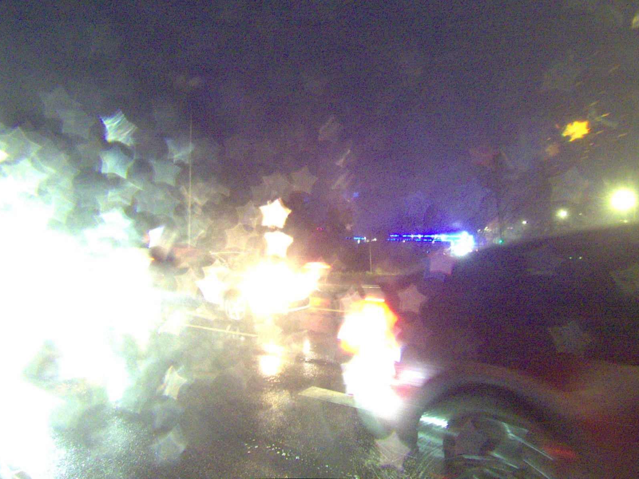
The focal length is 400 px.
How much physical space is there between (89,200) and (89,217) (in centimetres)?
379

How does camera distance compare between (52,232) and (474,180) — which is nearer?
(474,180)

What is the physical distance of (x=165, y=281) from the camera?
8864 millimetres

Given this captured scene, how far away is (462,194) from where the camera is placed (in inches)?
1294

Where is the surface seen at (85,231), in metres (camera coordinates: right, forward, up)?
(-33.31, 55.25, 1.14)

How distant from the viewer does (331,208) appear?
4181cm

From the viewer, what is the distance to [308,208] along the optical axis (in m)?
44.4

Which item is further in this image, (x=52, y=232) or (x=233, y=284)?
(x=52, y=232)

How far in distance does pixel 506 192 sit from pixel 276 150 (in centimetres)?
3252

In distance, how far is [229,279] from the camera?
780 centimetres

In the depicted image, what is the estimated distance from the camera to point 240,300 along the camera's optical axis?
7.55 metres

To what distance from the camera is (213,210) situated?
49077 millimetres

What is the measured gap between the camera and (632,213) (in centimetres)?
202

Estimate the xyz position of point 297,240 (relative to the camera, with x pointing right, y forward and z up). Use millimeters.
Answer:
(-2135, 37952, -131)

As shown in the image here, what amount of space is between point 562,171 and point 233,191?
3704cm

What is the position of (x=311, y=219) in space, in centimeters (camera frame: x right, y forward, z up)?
(-77, 3729, 180)

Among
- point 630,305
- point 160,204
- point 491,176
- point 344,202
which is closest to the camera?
point 630,305

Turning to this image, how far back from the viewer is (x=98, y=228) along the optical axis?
186 ft

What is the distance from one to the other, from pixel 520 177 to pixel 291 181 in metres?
22.5

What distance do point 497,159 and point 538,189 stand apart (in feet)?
12.2

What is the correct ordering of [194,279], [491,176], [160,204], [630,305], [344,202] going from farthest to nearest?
[160,204] > [344,202] > [491,176] > [194,279] > [630,305]

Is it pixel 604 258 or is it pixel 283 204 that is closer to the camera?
pixel 604 258

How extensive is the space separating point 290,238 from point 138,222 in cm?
2420
